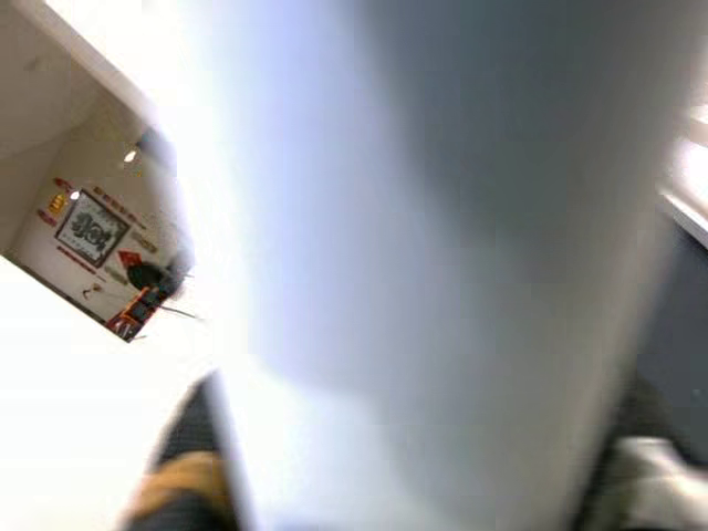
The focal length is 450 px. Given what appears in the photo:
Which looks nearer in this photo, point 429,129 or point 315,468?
point 429,129

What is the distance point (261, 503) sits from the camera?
69 mm

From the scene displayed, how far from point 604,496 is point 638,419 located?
0.040ft

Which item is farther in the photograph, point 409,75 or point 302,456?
point 302,456

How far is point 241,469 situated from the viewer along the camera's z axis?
0.067 m

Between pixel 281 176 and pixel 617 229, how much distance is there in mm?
36

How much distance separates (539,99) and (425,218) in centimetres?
1.5

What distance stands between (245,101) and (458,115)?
0.022 metres

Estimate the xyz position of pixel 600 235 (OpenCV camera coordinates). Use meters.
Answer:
(0.026, -0.003, 0.046)

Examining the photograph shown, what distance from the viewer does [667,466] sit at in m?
0.060

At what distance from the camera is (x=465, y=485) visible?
0.060 meters

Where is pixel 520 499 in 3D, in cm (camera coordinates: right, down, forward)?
(2.3, 3.4, 6.2)

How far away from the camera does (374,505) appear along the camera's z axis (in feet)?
0.209

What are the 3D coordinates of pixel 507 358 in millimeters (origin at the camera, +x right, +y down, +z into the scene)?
(18, 11, 51)

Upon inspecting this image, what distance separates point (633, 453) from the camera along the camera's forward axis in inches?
2.52

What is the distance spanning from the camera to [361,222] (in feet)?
0.154

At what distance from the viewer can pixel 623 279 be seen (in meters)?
0.051

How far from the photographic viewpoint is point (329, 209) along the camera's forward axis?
47mm

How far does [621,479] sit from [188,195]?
7.1 cm

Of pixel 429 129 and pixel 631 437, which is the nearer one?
pixel 429 129
